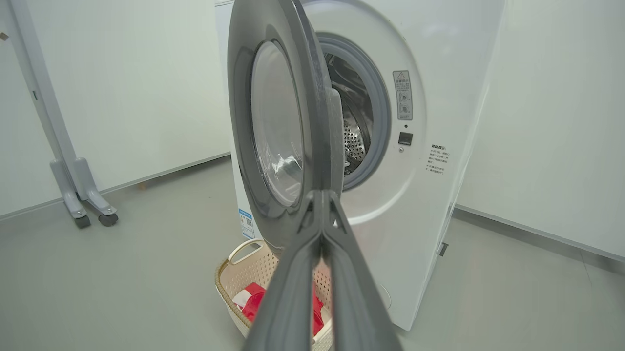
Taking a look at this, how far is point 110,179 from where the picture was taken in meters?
1.024

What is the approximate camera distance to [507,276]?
0.744 metres

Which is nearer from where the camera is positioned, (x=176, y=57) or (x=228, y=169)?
(x=176, y=57)

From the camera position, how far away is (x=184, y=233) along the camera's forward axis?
93.3cm

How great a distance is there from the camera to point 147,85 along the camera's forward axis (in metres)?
1.041

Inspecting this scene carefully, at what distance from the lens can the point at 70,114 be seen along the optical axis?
88.4cm

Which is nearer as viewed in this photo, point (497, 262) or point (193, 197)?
point (497, 262)

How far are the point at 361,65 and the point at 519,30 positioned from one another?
720 mm

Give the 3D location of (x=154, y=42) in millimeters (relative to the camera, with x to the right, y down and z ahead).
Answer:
(-685, -662, 1018)

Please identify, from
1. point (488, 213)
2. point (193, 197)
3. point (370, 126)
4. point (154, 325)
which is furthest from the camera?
point (193, 197)

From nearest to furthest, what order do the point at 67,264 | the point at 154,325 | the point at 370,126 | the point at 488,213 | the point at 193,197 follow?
the point at 370,126, the point at 154,325, the point at 67,264, the point at 488,213, the point at 193,197

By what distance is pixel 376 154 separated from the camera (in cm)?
46.4

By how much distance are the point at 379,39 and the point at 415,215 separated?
1.003 feet

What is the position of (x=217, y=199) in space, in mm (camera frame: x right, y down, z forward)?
(-465, 27, 1189)

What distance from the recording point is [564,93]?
0.703m

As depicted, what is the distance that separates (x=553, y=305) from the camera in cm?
63.8

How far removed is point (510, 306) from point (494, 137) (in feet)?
1.894

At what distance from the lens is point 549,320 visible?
1.963ft

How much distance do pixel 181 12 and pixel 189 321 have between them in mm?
1270

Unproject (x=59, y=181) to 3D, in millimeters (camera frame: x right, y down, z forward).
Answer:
(-1033, -51, 943)

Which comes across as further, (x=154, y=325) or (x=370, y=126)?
(x=154, y=325)

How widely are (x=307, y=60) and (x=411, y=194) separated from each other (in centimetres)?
30.5

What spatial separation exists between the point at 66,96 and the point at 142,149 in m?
0.316
